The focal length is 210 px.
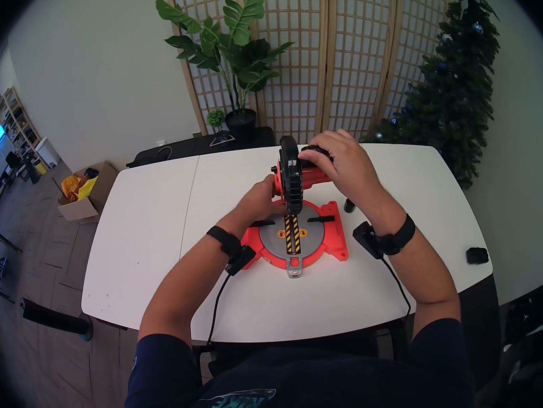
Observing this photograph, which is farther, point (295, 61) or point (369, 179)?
point (295, 61)

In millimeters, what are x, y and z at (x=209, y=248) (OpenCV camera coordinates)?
(-107, 76, 341)

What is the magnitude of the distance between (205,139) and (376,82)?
1213 millimetres

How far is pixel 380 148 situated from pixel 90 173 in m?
2.17

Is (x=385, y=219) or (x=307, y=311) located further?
(x=307, y=311)

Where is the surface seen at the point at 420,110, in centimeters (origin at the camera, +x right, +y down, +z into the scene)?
(67.5, -43.1, 69.4)

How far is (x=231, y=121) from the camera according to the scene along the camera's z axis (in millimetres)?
1116

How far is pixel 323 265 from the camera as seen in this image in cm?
46.8

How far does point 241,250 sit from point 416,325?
0.36 m

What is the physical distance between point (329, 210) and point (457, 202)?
0.51 meters

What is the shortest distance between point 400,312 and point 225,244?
45.4 cm

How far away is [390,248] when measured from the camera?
0.27m

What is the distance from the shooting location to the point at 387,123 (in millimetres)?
1108

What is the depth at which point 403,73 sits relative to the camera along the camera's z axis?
95.5 cm

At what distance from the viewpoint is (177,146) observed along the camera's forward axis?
129.8cm

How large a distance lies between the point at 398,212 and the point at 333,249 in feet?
0.74

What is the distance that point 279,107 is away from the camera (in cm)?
119.2

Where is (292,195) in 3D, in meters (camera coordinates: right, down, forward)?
(0.032, -0.013, 0.326)

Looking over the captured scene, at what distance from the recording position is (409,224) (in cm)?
26.5

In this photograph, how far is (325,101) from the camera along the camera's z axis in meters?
1.16

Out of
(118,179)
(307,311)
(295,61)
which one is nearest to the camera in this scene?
(307,311)

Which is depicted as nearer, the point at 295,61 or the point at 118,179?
the point at 118,179

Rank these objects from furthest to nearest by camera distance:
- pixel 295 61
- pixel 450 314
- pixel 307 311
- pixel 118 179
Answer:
pixel 295 61 → pixel 118 179 → pixel 307 311 → pixel 450 314
